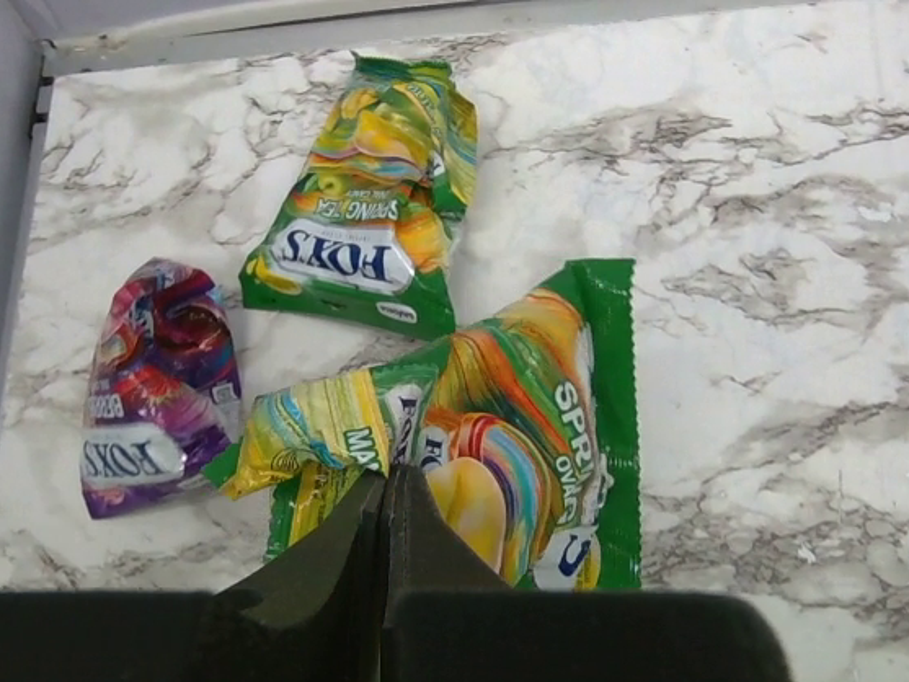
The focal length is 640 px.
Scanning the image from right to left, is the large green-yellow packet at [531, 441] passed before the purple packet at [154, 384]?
yes

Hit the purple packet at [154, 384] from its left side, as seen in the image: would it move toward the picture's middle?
yes

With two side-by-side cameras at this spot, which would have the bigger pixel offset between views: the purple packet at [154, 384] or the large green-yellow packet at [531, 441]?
the large green-yellow packet

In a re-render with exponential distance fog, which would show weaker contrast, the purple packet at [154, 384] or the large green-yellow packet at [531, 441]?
the purple packet

